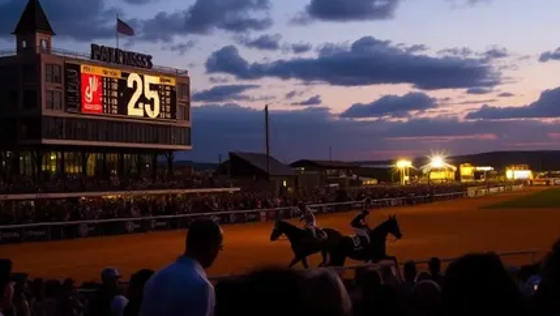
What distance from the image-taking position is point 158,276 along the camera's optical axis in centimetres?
451

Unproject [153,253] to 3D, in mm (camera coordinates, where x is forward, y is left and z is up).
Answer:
(26848, 3921, -2970)

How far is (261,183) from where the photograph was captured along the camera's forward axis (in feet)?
228

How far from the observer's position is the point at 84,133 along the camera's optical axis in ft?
200

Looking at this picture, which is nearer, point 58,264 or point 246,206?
point 58,264

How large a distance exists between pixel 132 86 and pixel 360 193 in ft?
61.7

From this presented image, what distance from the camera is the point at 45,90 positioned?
5783 cm

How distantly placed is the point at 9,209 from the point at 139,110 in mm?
32221

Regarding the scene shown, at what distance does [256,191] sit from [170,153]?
10.3 meters

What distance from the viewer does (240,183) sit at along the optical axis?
69062 mm

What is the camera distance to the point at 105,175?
64626mm

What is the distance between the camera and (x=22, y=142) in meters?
57.6

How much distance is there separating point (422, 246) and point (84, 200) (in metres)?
21.1

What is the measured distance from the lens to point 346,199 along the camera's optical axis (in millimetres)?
56510

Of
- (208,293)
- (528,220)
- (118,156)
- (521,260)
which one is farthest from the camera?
(118,156)

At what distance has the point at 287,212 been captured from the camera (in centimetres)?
4635

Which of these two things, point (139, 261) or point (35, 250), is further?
point (35, 250)

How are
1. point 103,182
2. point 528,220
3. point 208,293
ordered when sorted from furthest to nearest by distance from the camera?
point 103,182
point 528,220
point 208,293

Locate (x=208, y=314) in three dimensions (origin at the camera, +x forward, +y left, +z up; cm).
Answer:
(435, 36, -78)

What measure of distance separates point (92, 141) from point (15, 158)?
5.45 metres

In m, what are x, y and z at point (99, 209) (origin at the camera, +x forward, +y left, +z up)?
(36.91, 7.68, -2.20)

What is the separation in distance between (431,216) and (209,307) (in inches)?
1700
